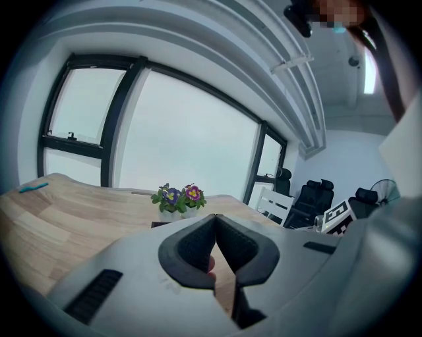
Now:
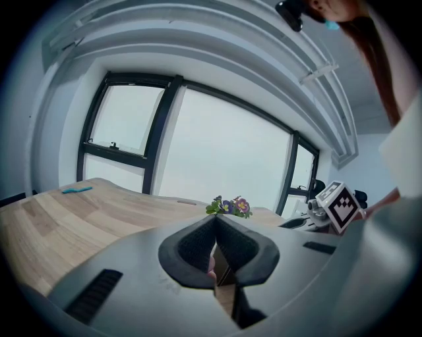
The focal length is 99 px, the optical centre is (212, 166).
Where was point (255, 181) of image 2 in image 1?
[221, 169]
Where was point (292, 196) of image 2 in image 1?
[258, 183]
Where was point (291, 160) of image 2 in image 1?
[258, 149]
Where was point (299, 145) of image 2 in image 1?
[267, 135]
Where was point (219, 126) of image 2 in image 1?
[182, 112]
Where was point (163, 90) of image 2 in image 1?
[124, 72]
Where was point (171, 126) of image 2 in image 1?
[130, 111]
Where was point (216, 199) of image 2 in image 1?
[163, 187]
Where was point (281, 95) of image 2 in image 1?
[250, 83]
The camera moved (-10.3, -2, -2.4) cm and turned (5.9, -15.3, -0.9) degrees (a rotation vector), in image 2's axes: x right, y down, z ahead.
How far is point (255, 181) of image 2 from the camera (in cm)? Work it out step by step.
Same point in image 1: (221, 169)
Lens distortion: small
Without the rotation = (221, 169) rotated by (-5.9, 15.3, 0.9) degrees = (249, 180)
Parallax in x = 249 - 255 = -6 px, too small to triangulate
Depth ~ 113.3 cm
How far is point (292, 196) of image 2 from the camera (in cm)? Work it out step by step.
Same point in image 1: (258, 183)
Lens distortion: too large to triangulate
Depth ~ 130.8 cm
